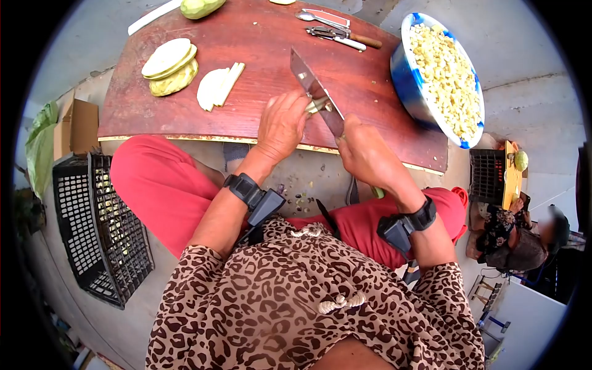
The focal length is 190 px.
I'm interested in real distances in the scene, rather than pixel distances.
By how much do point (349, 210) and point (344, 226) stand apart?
0.136 ft

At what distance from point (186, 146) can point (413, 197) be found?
0.653m

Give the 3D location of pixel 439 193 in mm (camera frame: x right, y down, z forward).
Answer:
(266, 6, 299)

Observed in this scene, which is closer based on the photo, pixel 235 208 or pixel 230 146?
pixel 235 208

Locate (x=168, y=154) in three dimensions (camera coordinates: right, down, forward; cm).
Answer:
(-21.6, -5.8, 24.4)

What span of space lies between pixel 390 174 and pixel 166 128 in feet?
1.323

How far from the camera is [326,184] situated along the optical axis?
2.230 feet

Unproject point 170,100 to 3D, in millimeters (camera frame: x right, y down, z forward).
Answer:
(-268, -184, 282)

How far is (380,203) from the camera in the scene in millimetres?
391

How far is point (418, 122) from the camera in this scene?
16.29 inches

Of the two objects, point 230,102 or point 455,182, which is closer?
point 230,102

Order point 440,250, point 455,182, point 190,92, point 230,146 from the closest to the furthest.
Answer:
point 440,250 < point 190,92 < point 230,146 < point 455,182

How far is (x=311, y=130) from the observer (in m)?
0.430

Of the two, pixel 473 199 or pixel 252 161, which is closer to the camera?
pixel 252 161

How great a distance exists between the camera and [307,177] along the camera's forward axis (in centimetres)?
65.9

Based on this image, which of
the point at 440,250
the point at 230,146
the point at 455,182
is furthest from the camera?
the point at 455,182

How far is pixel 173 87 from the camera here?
0.865 feet

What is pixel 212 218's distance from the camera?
26.5 centimetres

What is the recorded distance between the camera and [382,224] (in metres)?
0.250

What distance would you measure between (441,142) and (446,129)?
19.9 cm

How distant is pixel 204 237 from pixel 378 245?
0.320m

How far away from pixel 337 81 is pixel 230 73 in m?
0.222

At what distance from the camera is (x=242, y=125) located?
1.081 feet
